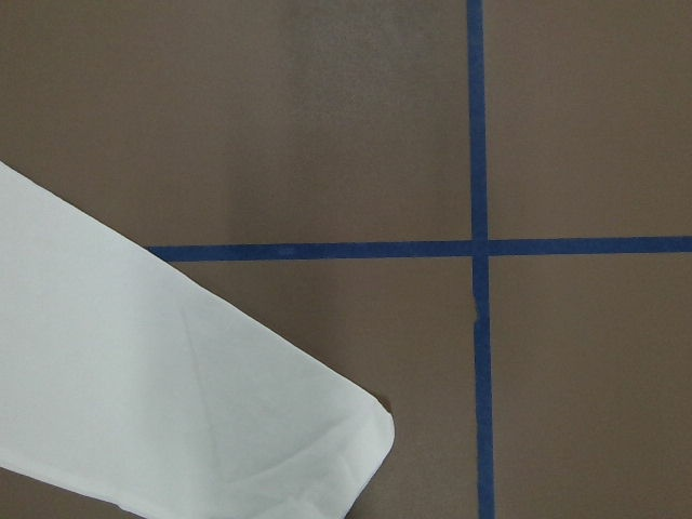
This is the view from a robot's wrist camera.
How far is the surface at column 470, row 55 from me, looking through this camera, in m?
0.316 m
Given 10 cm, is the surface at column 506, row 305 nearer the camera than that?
no
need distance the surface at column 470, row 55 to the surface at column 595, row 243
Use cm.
14.1 cm
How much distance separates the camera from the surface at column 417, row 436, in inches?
12.2 in
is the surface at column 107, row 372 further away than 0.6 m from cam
no
